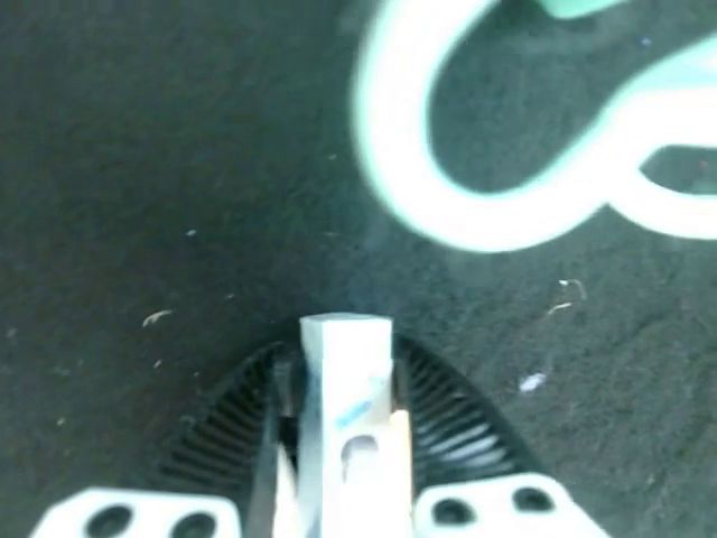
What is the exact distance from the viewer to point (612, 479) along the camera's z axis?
0.16 metres

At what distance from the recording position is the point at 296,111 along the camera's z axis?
13.4 centimetres

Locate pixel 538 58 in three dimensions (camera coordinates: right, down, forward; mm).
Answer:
(52, -58, 145)

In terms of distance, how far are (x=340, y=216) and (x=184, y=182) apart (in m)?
0.04

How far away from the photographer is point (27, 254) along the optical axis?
0.12 metres

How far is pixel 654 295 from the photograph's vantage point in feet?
0.51

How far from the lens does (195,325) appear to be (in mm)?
133

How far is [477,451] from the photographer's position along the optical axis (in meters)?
0.09

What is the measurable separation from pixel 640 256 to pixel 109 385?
0.15 metres

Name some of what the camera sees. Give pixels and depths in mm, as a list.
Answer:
- black counter (136, 168): 127 mm

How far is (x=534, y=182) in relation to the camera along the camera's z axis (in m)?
0.15

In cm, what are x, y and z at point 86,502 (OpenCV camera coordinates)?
(-3.9, 3.5, 7.4)

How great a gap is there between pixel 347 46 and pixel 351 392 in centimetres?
8.9

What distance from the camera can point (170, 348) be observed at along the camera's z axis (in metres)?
0.13

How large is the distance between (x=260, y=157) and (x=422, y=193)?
45mm
